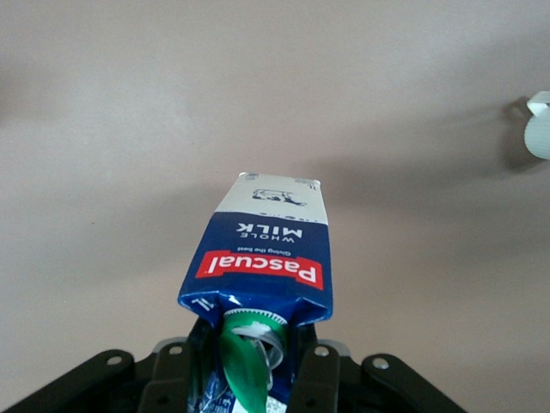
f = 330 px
Measured from the camera, the carton located at x=262, y=258 is 5.9 inches away.
Looking at pixel x=534, y=224 and pixel x=316, y=25, what sits nearer the lens is pixel x=316, y=25.
Between pixel x=100, y=284 and pixel x=213, y=132, the more distant from the lens is pixel x=100, y=284.
